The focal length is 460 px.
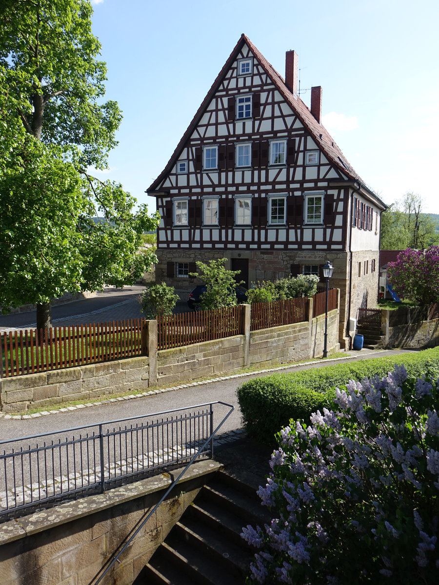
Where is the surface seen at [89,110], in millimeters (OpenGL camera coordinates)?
(-4413, 6161, -15555)

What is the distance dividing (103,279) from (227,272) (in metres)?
4.90

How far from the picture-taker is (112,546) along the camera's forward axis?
6.29 metres

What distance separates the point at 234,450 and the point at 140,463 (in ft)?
5.56

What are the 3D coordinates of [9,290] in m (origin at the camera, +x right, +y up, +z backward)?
(-4.61, 0.05, -10.12)

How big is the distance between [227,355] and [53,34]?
10892 millimetres

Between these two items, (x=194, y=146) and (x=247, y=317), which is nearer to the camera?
(x=247, y=317)

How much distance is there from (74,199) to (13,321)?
38.3 ft

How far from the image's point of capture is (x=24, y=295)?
10422 millimetres

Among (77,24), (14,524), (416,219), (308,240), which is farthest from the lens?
(416,219)

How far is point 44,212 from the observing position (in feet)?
34.0

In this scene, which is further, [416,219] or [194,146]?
[416,219]

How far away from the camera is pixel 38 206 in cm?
1041

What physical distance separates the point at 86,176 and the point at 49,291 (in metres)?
6.42

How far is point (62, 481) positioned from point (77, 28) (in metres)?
13.3

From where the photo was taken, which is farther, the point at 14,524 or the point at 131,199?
the point at 131,199

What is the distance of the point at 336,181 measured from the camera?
2238 cm

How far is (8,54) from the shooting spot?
554 inches

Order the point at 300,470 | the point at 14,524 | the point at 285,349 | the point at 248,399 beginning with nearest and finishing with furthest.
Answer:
1. the point at 300,470
2. the point at 14,524
3. the point at 248,399
4. the point at 285,349

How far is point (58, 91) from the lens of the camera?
14789 millimetres

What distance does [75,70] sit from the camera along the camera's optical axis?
14492mm

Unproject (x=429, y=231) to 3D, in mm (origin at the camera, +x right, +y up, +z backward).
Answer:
(27486, 7967, -60344)

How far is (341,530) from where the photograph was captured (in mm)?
4121
